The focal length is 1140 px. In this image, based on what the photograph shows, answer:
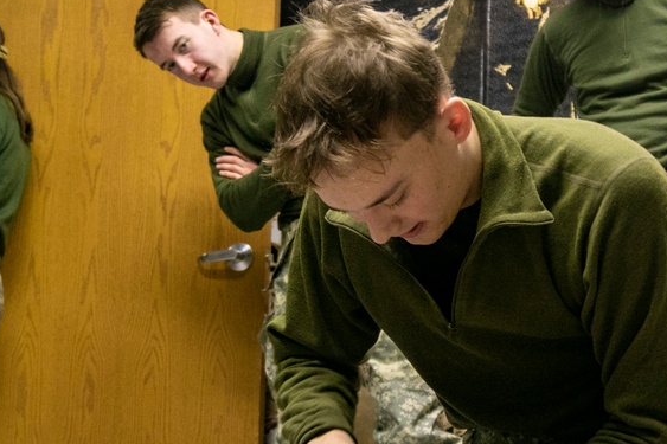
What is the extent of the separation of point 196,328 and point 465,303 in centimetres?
189

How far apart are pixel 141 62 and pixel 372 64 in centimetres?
223

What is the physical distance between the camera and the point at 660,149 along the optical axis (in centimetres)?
239

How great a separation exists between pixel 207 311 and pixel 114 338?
0.31m

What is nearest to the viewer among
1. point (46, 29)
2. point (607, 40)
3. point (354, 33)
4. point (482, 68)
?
point (354, 33)

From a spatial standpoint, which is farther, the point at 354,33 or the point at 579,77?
the point at 579,77

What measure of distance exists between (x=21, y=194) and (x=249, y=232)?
0.77 meters

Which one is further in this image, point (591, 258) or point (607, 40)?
point (607, 40)

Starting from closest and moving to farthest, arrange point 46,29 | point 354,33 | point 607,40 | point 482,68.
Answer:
point 354,33 → point 607,40 → point 482,68 → point 46,29

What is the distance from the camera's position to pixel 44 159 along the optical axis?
3.46 m

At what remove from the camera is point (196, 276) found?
324 cm

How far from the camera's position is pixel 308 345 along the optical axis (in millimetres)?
1641

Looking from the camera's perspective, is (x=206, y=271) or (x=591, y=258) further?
(x=206, y=271)

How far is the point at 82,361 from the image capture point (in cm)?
332

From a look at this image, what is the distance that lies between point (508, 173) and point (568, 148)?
0.09 m

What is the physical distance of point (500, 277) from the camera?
1396 mm

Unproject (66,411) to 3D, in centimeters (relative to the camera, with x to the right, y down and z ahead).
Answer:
(-78, 55, 330)

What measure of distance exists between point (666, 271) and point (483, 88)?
1711 millimetres

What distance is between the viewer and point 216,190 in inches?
117

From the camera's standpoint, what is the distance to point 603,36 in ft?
8.32

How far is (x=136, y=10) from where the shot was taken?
3462 millimetres

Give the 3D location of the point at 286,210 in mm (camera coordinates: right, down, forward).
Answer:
(-122, -30, 2928)

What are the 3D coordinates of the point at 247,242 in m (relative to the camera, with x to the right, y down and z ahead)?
(-0.24, 0.06, 3.20)
